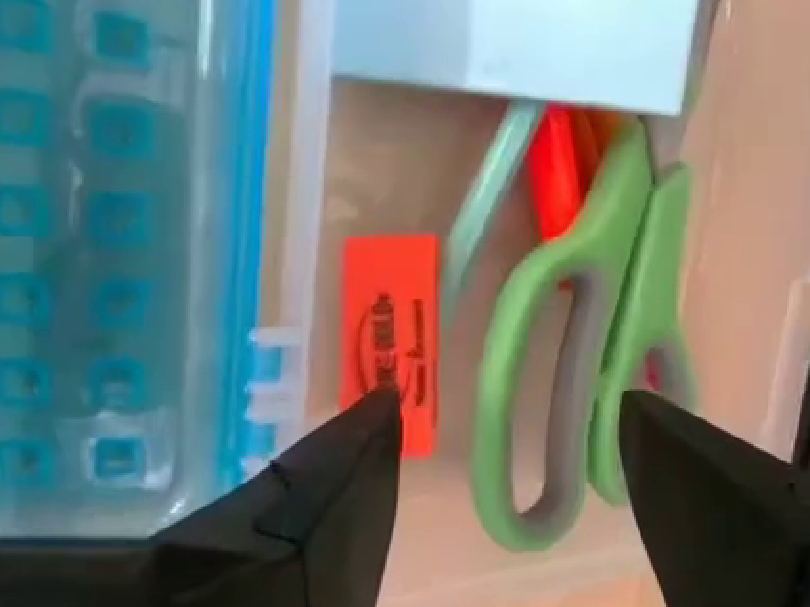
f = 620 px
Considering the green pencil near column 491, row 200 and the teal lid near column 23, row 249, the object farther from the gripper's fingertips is the teal lid.
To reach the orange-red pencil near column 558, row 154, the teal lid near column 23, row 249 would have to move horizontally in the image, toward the right.
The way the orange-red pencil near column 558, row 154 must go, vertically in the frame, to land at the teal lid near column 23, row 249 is down.
